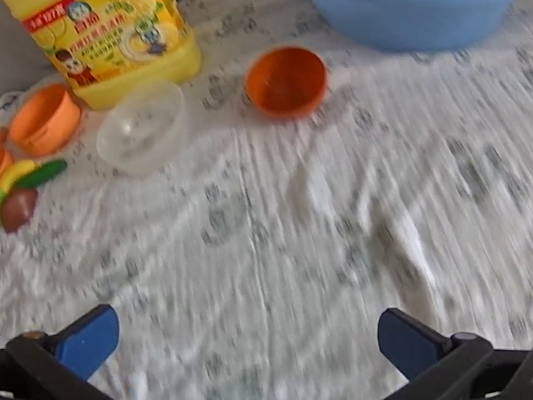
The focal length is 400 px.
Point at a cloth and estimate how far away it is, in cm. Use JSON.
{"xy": [340, 246], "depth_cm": 26.3}
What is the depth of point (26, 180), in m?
0.401
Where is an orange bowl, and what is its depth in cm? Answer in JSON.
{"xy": [286, 82], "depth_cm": 33.1}
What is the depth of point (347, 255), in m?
0.258
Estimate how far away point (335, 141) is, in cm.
30.6
